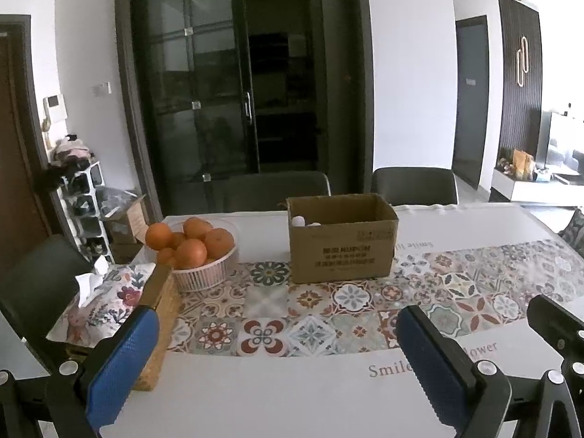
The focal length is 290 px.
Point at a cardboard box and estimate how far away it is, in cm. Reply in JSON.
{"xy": [341, 238], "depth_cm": 58.3}
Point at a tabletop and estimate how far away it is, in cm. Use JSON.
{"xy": [281, 413], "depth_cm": 37.5}
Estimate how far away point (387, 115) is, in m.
1.57
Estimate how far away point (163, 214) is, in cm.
207.2
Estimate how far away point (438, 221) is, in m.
0.85
